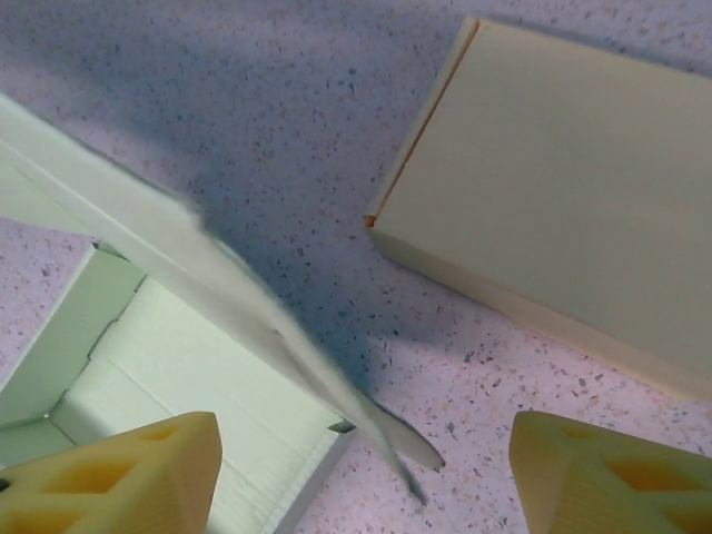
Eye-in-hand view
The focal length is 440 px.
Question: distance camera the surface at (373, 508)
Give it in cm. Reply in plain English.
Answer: 19.3 cm or so.

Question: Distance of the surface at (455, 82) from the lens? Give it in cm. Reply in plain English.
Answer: It's 17.9 cm away.

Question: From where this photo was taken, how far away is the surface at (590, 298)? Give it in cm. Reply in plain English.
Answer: About 15.0 cm from the camera.

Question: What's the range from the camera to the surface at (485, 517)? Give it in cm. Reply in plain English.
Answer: It's roughly 18.2 cm from the lens.

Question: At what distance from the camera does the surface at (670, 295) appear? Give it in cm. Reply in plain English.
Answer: Roughly 14.4 cm.

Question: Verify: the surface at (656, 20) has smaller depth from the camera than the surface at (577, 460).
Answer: no

